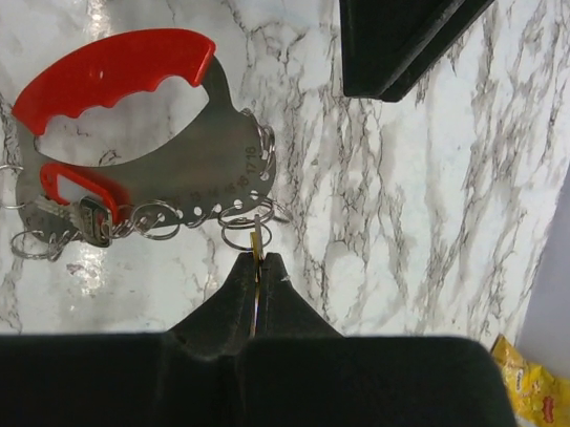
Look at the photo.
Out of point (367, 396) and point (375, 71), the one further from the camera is point (375, 71).
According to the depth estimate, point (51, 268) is 23.8 centimetres from the camera.
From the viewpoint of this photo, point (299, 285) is 34.6 centimetres away.
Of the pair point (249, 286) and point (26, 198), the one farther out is point (26, 198).
